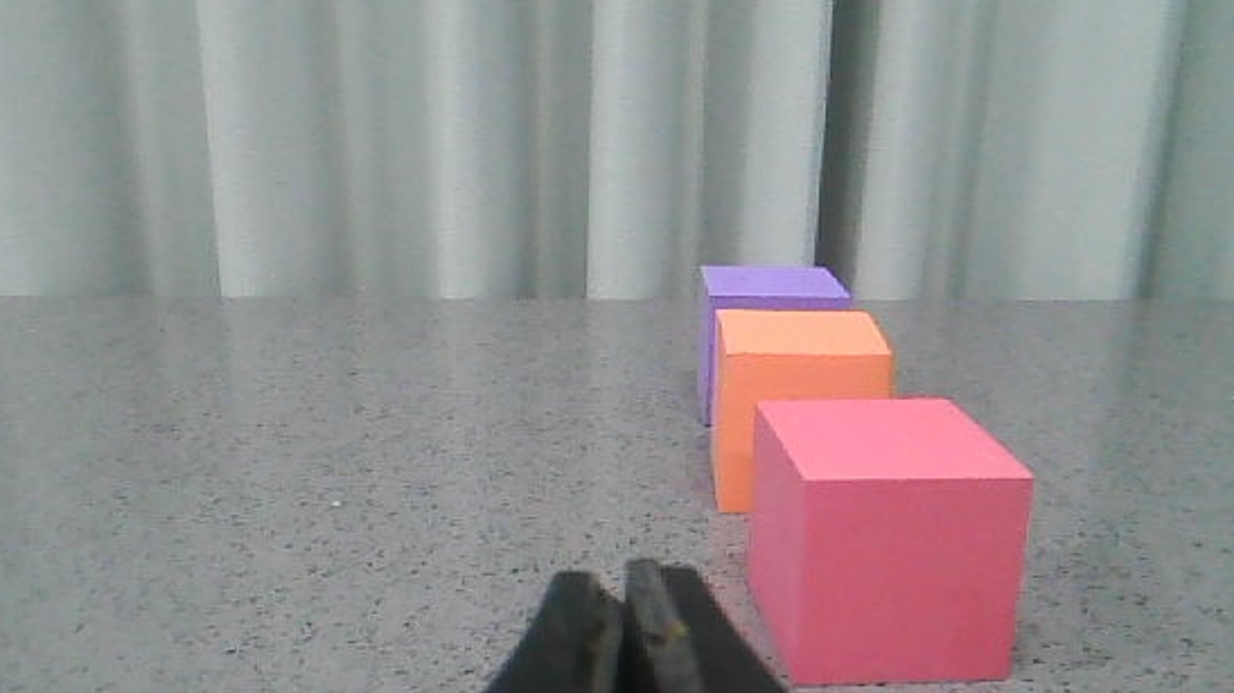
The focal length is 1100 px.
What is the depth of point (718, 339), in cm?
42.7
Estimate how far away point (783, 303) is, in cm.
47.5
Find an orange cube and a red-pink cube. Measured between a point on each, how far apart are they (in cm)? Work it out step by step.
Orange cube: at (777, 355), depth: about 38.6 cm
Red-pink cube: at (892, 506), depth: about 28.5 cm
Offset in the image plane: about 4.5 cm
Depth offset = 38.6 - 28.5 = 10.1 cm
Straight-line distance = sqrt(offset in the image plane^2 + depth offset^2) = sqrt(4.5^2 + 10.1^2) = 11.1 cm
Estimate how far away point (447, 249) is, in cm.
70.7
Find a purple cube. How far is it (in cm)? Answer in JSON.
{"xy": [725, 287], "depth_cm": 49.0}
